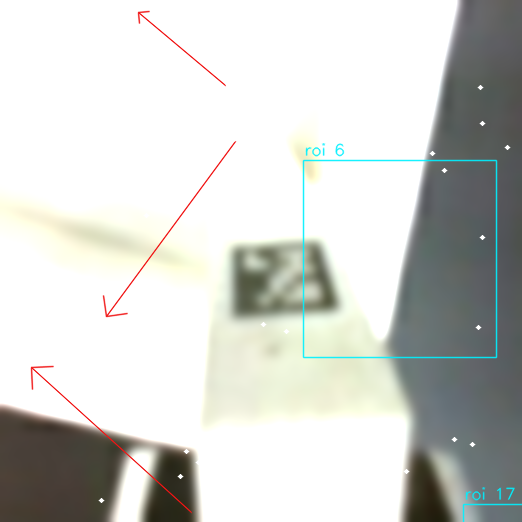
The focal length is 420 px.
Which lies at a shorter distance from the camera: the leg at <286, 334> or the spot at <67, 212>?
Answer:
the leg at <286, 334>
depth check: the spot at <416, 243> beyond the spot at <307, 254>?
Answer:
yes
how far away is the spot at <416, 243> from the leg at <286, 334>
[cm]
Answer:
11.3 centimeters
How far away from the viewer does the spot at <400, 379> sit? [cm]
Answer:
18.1 centimeters
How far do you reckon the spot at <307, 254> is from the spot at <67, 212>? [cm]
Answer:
10.0 centimeters
